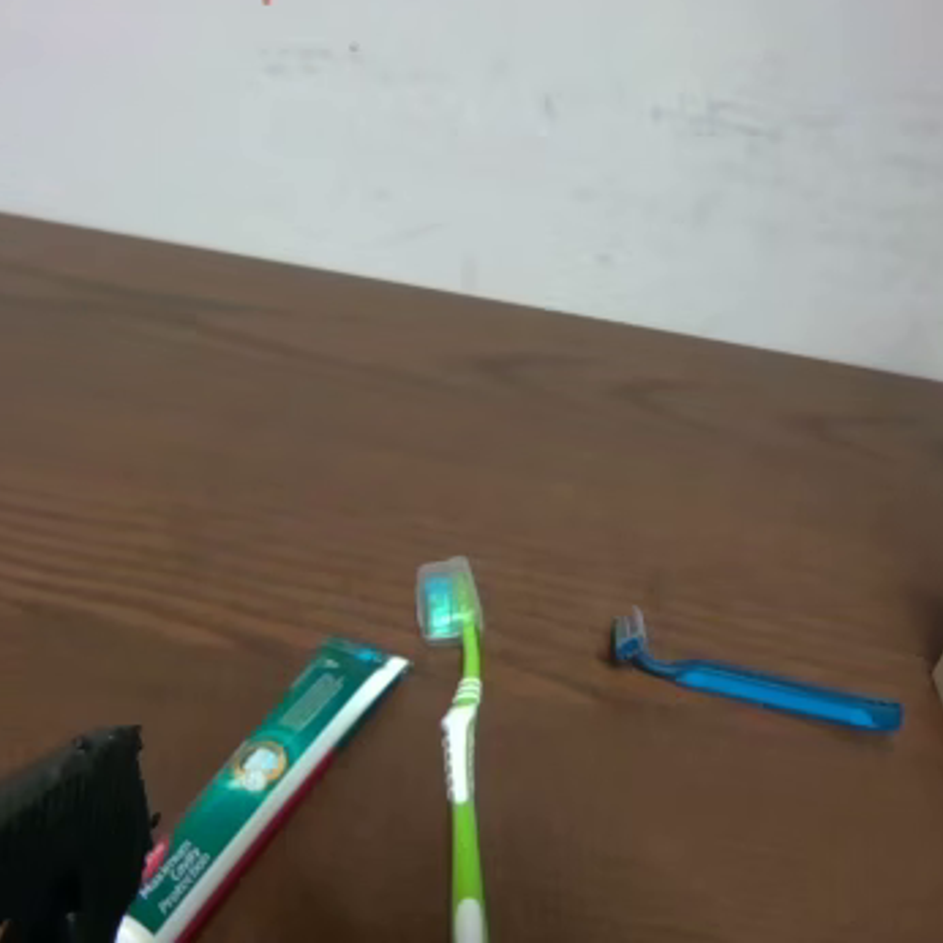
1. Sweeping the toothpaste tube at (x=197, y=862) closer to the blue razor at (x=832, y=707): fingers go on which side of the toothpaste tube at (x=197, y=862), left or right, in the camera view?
Left.
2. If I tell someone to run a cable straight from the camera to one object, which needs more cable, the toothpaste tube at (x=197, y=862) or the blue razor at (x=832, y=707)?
The blue razor.
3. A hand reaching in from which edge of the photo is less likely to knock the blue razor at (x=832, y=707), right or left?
Left.
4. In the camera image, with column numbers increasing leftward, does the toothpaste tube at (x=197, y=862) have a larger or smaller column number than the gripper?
Larger.
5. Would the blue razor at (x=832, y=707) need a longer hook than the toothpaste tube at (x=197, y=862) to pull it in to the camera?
Yes.
